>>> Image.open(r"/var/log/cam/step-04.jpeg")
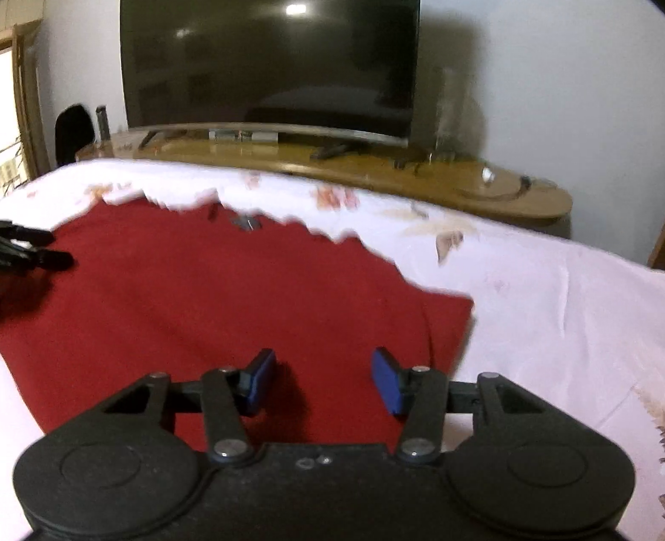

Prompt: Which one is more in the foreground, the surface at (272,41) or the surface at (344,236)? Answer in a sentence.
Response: The closer one is the surface at (344,236).

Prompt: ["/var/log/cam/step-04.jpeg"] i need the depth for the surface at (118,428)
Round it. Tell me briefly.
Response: Close to 2 inches.

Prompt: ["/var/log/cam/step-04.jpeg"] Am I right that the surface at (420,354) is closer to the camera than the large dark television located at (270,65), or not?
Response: Yep

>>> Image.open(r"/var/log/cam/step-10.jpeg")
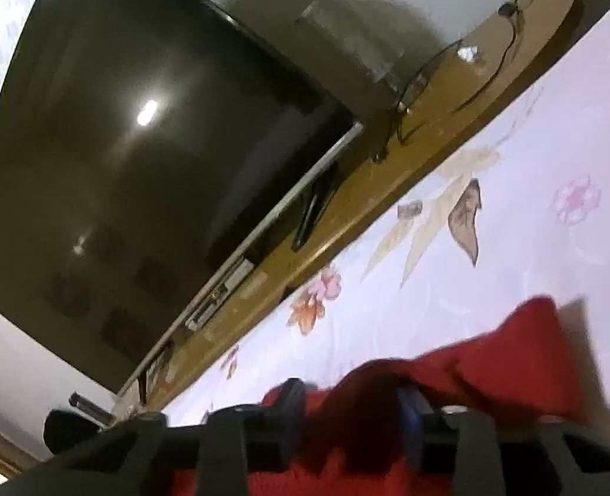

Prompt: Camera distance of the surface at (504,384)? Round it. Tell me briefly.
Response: Somewhere near 4 inches.

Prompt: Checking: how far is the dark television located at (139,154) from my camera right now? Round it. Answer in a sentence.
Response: It's 33 inches away.

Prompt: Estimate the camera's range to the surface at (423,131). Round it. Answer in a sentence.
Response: It's roughly 26 inches from the lens.

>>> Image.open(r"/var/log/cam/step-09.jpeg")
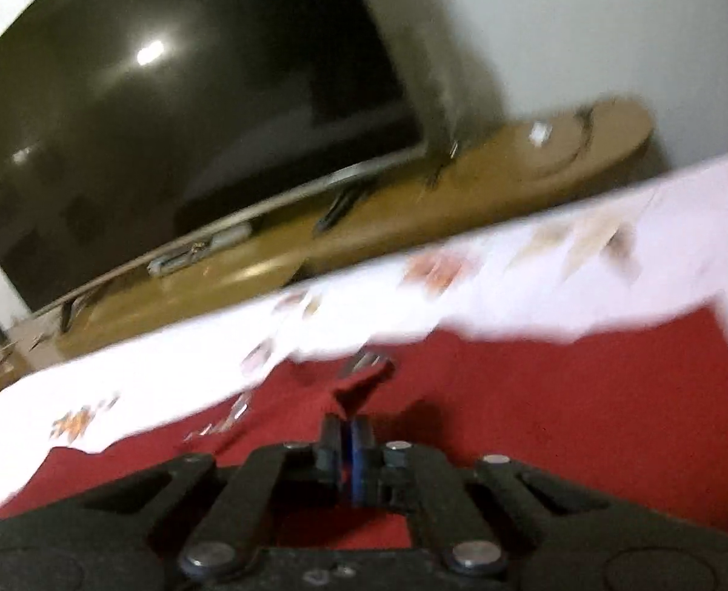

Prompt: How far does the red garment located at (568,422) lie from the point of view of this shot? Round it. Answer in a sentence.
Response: I'd estimate 8 inches.

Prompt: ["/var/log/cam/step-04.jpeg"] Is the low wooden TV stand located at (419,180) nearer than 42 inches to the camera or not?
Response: Yep

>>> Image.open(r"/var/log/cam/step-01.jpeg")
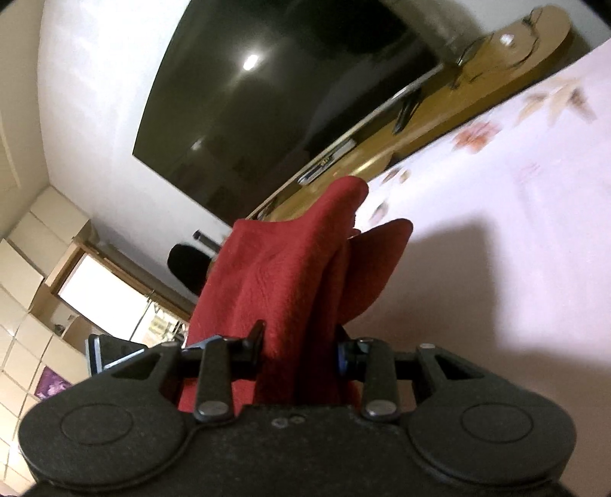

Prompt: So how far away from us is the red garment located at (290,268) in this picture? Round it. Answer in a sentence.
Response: The red garment located at (290,268) sits about 5 inches away.

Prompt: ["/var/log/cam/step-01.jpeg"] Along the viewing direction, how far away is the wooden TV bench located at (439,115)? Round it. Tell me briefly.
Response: Around 22 inches.

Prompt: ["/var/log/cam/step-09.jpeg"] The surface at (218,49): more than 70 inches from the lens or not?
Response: Nope

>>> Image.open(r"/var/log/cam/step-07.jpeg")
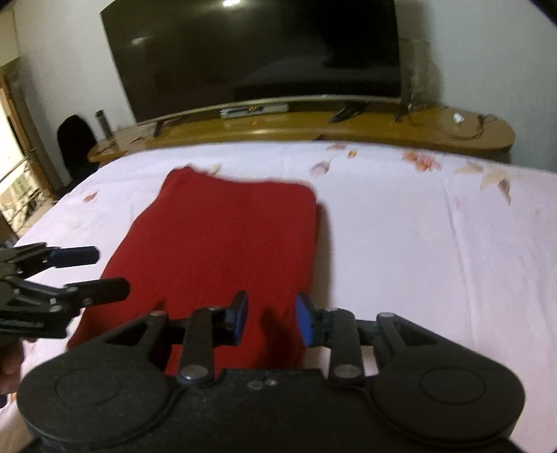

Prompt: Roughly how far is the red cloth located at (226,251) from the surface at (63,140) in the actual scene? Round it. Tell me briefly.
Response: ~91 inches

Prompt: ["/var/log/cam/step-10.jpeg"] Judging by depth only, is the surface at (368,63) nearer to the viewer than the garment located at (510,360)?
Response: Nope

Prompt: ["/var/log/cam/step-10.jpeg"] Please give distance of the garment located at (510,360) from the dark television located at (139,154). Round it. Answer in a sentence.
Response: They're about 33 inches apart.

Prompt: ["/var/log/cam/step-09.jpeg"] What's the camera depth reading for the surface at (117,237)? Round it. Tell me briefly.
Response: Estimated at 37 inches.

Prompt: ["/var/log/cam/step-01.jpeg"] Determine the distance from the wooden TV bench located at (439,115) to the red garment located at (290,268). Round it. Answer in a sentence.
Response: My estimate is 25 inches.

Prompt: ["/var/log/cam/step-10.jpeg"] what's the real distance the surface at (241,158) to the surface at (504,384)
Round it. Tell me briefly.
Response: Roughly 29 inches.

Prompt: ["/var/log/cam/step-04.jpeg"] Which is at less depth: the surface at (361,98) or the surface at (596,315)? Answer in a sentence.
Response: The surface at (596,315) is in front.

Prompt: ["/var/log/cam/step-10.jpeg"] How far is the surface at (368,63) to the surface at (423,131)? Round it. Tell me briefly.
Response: Straight line: 9 inches.

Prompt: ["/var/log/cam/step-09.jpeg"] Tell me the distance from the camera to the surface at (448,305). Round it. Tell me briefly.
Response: Somewhere near 13 inches.

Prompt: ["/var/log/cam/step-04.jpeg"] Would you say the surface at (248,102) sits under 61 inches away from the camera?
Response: Yep

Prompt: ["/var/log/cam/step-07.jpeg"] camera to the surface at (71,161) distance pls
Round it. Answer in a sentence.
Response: I'd say 64 inches.

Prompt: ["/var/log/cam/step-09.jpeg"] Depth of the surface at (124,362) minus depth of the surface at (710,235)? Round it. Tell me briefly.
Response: 7 inches more distance.

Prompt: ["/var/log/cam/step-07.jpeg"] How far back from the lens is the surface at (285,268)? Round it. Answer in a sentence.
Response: The surface at (285,268) sits about 9 inches away.

